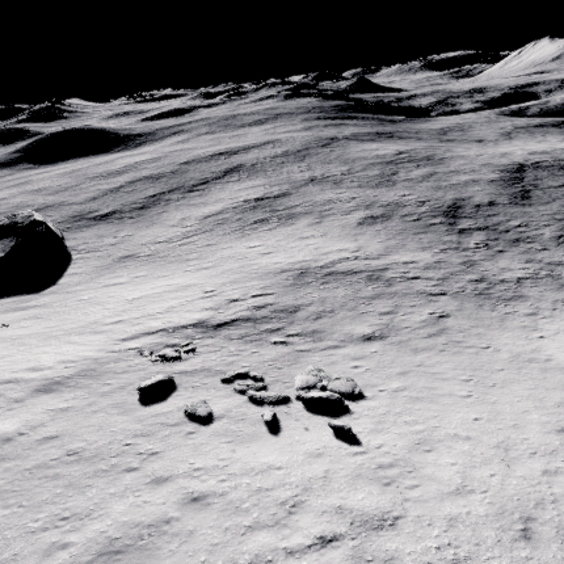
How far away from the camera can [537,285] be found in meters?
25.0

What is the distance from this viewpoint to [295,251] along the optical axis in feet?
108

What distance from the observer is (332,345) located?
60.2 ft

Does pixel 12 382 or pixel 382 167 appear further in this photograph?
pixel 382 167

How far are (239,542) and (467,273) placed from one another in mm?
22613

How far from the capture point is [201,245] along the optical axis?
4029 centimetres

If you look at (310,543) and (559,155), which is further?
(559,155)

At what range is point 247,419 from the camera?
13.0m

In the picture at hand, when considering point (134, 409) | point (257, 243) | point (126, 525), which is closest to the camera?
point (126, 525)

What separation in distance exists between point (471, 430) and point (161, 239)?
39313mm

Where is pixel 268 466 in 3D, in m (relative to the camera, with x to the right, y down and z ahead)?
(-0.35, 4.47, 10.81)

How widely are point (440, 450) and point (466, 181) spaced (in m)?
43.3

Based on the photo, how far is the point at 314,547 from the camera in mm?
8437

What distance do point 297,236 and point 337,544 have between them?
30500 mm

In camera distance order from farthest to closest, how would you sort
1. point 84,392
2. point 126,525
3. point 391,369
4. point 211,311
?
1. point 211,311
2. point 391,369
3. point 84,392
4. point 126,525

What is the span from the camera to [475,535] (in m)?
8.66

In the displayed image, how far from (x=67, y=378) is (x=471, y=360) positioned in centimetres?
1542

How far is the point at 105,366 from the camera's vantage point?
17.0 meters

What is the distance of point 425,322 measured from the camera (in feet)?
66.2

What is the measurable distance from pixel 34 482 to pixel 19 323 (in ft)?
55.3

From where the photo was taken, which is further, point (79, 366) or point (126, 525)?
point (79, 366)

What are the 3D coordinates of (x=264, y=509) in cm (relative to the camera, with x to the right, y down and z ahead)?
(-38, 476, 939)

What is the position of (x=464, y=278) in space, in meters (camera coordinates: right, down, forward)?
(11.10, -0.33, 25.71)
